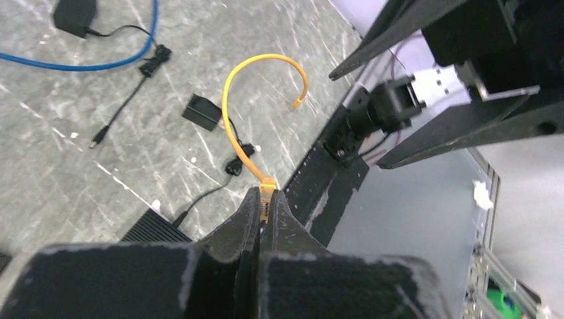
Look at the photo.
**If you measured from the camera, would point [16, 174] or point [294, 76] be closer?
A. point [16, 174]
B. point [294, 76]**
A.

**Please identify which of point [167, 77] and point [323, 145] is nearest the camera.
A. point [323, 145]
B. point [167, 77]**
B.

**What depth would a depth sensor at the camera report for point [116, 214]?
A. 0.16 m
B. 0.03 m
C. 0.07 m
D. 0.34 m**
D.

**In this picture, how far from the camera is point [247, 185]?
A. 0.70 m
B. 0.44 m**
B.

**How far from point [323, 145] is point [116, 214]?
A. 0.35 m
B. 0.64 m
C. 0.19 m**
A.

